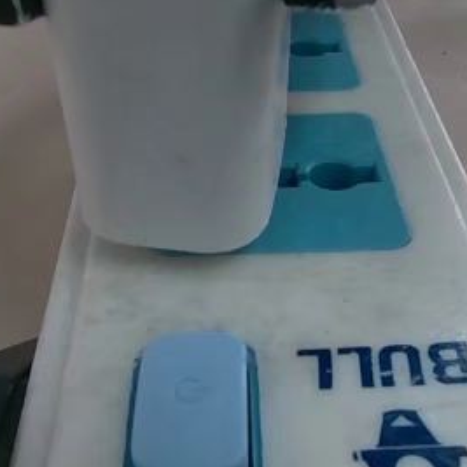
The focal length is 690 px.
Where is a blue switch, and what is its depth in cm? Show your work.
Location: (193, 459)
Opposite edges: (130, 419), (256, 419)
Size in pixels = 256 - 130 = 126 px
True size ≈ 1.2 cm
Depth = focal length * true size / size in pixels = 690 * 1.2 / 126 = 6.6 cm
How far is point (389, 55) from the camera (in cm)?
12.5
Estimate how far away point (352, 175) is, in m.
0.10
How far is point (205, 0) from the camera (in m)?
0.06
